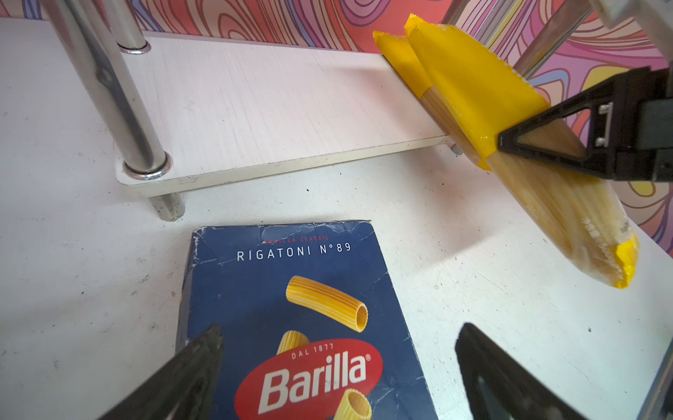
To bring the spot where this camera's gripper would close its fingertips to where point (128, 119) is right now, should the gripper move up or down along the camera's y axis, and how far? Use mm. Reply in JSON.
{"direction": "up", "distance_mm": 101}

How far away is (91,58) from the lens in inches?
4.59

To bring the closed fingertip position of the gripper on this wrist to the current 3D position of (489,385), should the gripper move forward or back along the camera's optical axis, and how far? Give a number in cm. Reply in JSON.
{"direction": "back", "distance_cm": 2.3}

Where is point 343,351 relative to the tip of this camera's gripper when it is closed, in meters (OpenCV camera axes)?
(0.004, 0.037, 0.057)

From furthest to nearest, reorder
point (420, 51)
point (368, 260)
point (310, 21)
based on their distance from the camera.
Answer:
point (310, 21)
point (420, 51)
point (368, 260)

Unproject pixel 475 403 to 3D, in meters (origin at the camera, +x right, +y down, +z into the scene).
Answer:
(0.047, 0.063, 0.080)

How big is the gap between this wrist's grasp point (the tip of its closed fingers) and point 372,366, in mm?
76

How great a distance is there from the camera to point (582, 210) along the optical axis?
19.0cm

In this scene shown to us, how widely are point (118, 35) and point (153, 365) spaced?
0.29m

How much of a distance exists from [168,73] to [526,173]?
364mm

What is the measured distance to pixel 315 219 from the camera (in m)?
0.28

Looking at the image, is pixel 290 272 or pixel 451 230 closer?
pixel 290 272

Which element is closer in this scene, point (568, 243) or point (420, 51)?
point (568, 243)

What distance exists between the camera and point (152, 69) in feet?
0.79

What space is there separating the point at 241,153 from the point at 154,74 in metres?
0.13

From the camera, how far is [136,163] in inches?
6.70

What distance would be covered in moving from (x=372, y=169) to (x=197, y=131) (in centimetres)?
22.4

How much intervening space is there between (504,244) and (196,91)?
436 mm

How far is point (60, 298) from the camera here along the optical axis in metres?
0.18

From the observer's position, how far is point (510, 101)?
0.22 metres

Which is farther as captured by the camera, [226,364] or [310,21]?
[310,21]

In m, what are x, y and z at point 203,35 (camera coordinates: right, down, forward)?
(-0.254, -0.299, 0.441)

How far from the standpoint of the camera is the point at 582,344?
294 millimetres

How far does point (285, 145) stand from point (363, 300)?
0.507ft

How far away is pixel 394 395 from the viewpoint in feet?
0.48

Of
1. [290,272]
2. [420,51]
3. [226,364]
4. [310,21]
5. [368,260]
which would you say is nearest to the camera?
[226,364]

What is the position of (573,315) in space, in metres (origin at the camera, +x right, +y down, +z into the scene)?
(0.314, 0.138, 0.314)
